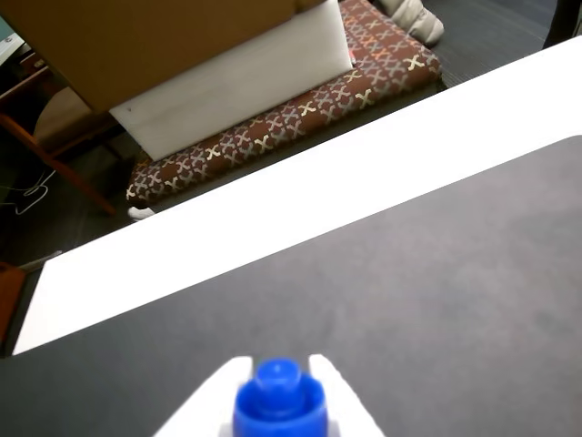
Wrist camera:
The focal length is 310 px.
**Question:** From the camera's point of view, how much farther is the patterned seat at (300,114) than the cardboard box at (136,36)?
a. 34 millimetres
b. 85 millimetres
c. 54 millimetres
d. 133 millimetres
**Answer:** b

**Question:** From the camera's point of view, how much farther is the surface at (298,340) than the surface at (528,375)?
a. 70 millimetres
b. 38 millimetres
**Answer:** b

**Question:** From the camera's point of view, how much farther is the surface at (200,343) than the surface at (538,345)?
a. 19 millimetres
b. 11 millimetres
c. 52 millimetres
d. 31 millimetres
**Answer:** c

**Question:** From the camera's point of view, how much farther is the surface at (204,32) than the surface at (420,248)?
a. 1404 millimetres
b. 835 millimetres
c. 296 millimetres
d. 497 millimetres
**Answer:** c

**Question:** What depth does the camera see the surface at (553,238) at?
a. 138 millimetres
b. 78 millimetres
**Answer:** a

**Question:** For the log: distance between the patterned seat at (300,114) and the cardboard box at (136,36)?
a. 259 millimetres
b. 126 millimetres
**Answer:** a

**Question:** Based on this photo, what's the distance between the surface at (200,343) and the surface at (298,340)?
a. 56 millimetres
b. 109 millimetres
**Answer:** a

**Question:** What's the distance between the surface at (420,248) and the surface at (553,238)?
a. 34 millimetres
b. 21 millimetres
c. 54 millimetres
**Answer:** c

